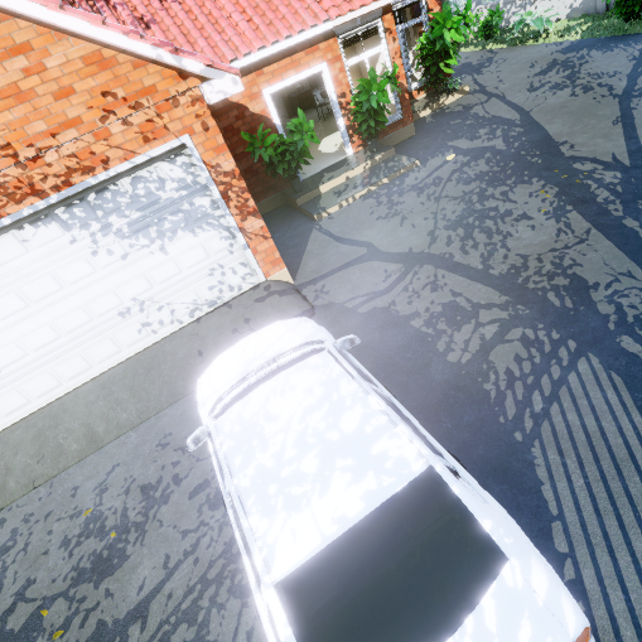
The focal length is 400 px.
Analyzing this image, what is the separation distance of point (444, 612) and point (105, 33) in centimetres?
636

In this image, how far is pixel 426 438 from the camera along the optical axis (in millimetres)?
3041

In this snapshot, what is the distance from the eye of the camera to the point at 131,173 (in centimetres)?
589

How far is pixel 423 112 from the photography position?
1267 centimetres

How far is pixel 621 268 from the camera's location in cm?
495

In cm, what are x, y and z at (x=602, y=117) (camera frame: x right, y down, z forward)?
(613, -441, 835)

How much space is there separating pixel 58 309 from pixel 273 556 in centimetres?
548

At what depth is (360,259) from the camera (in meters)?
7.41

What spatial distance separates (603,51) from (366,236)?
10703 millimetres

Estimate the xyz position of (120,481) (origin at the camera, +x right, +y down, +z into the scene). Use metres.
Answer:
(-2.52, 2.04, 5.32)

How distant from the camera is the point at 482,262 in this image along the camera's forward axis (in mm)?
6045

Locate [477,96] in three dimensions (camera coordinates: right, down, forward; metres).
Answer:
(4.97, -7.07, 12.44)

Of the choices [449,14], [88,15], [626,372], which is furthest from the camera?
[449,14]

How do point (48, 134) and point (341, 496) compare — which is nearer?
point (341, 496)

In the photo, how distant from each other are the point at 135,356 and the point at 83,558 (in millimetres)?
3063

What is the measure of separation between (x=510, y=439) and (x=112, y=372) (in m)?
5.98

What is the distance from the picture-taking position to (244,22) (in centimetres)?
906

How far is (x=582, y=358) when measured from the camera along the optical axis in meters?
4.17

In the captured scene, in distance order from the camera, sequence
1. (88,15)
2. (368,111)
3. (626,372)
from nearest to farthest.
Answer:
1. (626,372)
2. (88,15)
3. (368,111)

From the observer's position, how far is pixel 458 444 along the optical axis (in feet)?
13.0

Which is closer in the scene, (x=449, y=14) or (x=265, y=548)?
(x=265, y=548)

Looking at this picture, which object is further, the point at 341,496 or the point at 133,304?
the point at 133,304

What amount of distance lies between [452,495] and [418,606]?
2.05 ft
